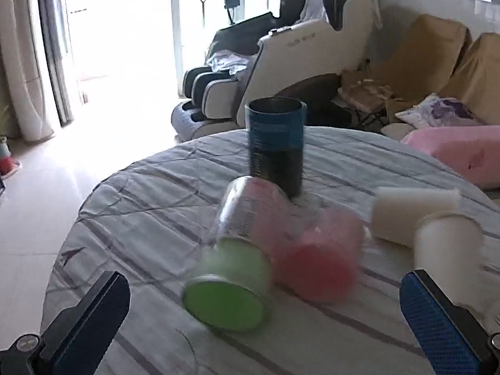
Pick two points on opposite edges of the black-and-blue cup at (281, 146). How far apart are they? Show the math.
Physical size ≈ 5.8 cm
Edge pixels: (248, 145), (302, 148)
Size in pixels = √((302 - 248)² + (148 - 145)²) = 54 px
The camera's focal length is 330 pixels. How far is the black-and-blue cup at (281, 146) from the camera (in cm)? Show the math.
Depth = focal length · physical size / size in pixels = 330 · 5.8 / 54 = 35.4 cm
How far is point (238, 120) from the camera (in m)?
1.798
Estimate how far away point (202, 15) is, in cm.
253.3
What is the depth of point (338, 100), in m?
2.050
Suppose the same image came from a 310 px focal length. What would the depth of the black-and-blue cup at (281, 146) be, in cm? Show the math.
Depth = focal length · physical size / size in pixels = 310 · 5.8 / 54 = 33.3 cm
